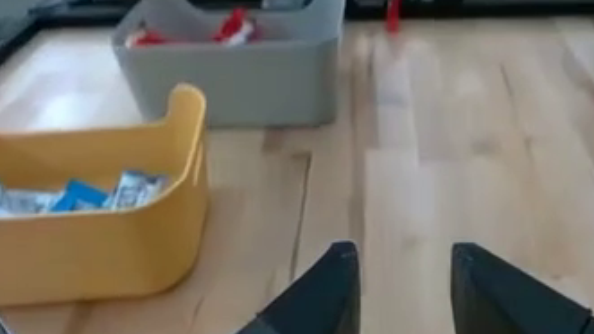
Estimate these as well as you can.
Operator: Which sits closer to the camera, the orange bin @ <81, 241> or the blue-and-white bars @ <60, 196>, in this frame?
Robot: the orange bin
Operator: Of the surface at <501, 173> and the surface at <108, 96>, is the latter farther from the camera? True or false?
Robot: true
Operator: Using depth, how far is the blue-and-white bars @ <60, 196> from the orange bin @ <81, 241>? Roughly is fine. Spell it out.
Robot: eleven centimetres
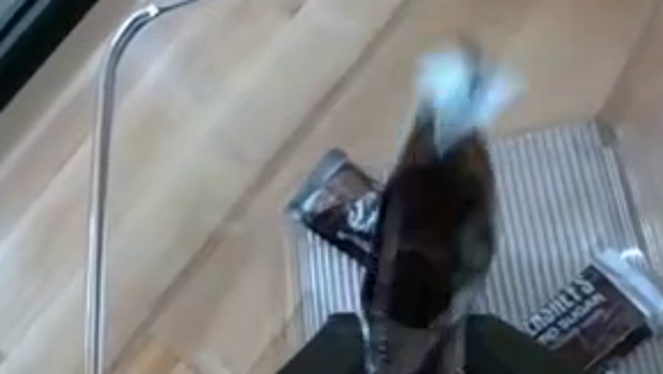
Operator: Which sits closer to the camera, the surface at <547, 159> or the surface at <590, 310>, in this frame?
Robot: the surface at <590, 310>
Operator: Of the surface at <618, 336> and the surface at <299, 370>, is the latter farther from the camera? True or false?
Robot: false
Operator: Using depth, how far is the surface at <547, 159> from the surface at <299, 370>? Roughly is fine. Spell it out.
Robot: twenty centimetres
